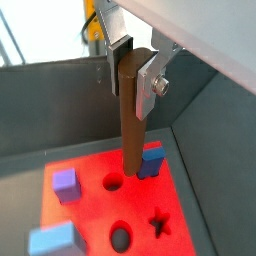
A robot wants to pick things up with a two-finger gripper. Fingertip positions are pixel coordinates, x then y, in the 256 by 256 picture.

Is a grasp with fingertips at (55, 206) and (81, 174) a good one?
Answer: Yes

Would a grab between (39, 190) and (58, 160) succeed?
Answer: No

